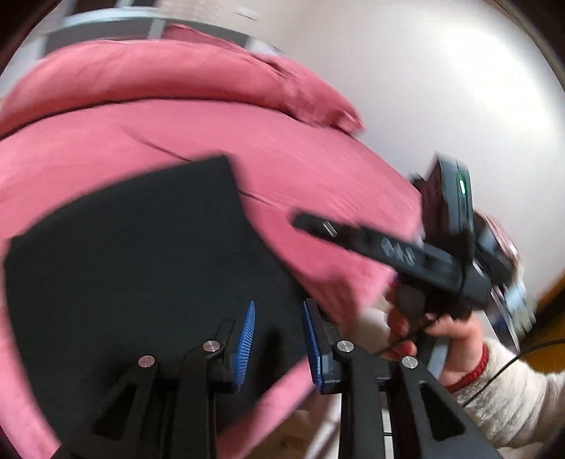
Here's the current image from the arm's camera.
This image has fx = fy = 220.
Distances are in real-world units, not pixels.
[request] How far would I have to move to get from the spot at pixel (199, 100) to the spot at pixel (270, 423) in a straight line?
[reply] 82 centimetres.
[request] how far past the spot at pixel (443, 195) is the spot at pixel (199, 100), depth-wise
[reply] 46 centimetres.
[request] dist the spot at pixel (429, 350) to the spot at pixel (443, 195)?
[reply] 12 centimetres.
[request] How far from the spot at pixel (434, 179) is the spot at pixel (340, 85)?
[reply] 187 centimetres.
